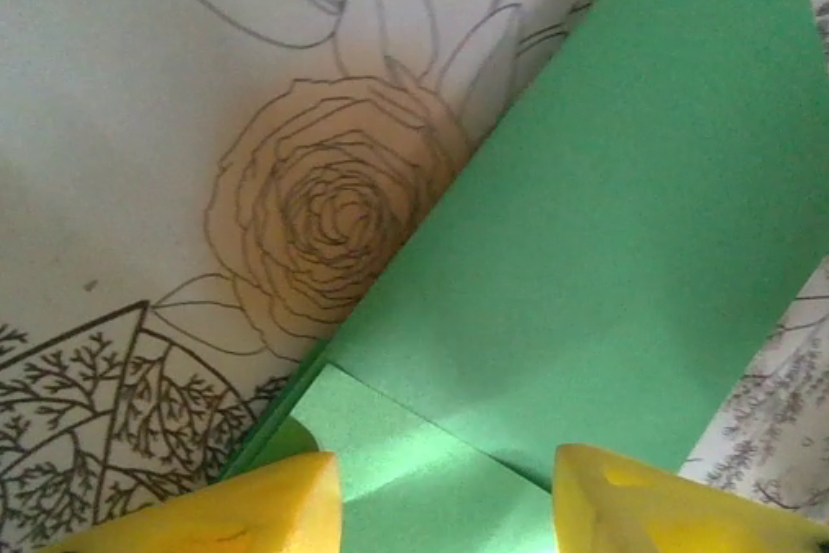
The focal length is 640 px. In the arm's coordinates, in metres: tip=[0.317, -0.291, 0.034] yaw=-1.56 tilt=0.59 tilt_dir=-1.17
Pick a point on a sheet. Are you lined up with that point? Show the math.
Sheet: at (627, 229)
Going straight down, the gripper lands at: (412, 447)
Error right in the image ≈ 0.044 m
Error up in the image ≈ 0.030 m
Image right, in the arm's axes = (cos(yaw), sin(yaw)) = (cos(-1.56), sin(-1.56)) = (0.011, -1.000)
Image up, in the arm's axes = (-sin(yaw), cos(yaw)) = (1.000, 0.011)
Move = error right × image right + error up × image up = 0.044 × (0.011, -1.000) + 0.030 × (1.000, 0.011) = (0.030, -0.044) m
New position = tip + move = (0.317, -0.291) + (0.030, -0.044) = (0.347, -0.335) m
Distance to move = √(0.030² + (-0.044)²) = 0.053 m
Lined up (within 0.02 m)? 0.053 ≥ 0.02, so no
